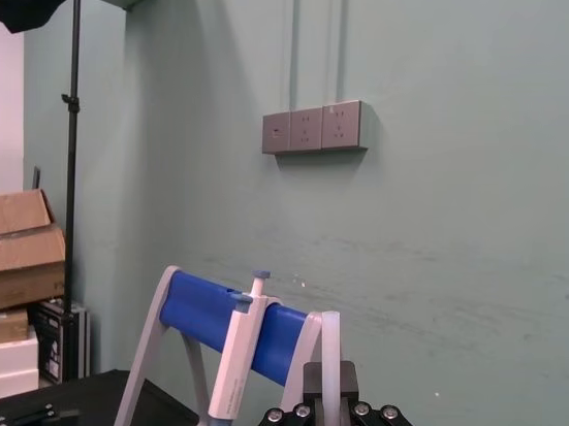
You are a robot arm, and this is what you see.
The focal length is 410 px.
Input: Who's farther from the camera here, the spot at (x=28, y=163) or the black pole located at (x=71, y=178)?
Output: The farther one is the spot at (x=28, y=163).
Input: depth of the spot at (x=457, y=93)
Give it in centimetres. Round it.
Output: Its depth is about 66 cm.
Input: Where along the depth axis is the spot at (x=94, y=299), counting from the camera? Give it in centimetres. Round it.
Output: Around 165 cm.
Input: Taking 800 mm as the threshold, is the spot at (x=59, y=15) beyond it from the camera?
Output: yes
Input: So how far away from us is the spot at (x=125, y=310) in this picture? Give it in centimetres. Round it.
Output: Close to 147 cm.
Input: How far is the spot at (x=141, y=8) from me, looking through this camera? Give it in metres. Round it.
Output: Estimated at 1.41 m.
